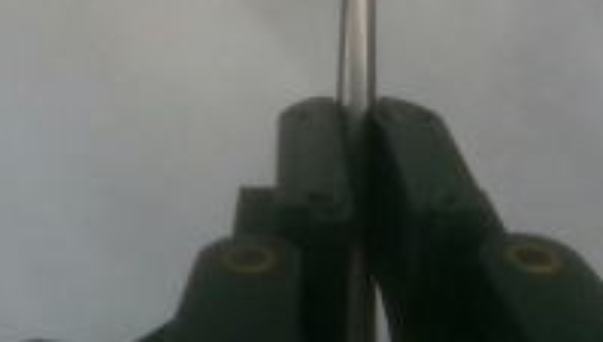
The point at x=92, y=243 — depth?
6.4 in, roughly.
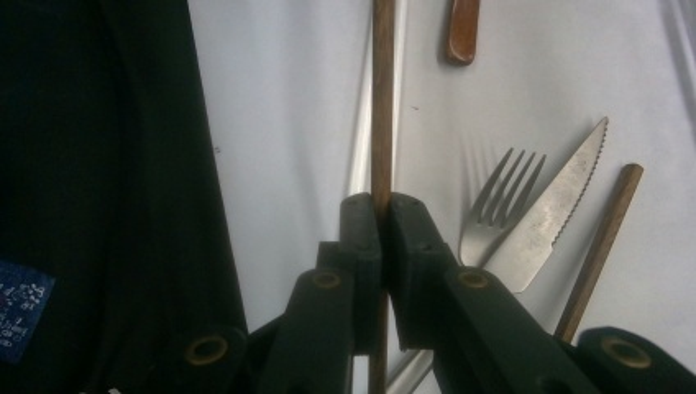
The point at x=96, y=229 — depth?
7.3 in, roughly.
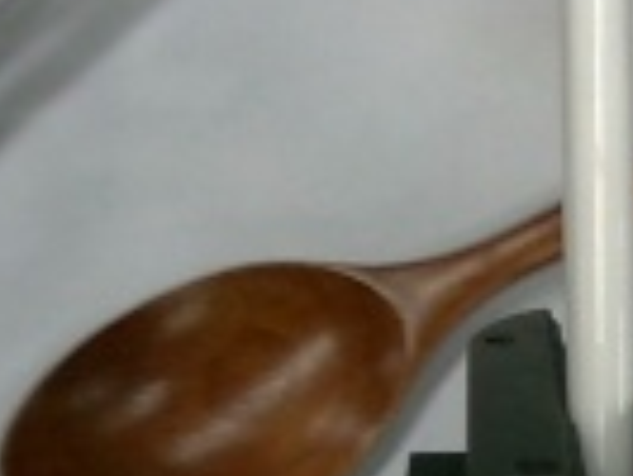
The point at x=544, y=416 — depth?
3.3 in, roughly.
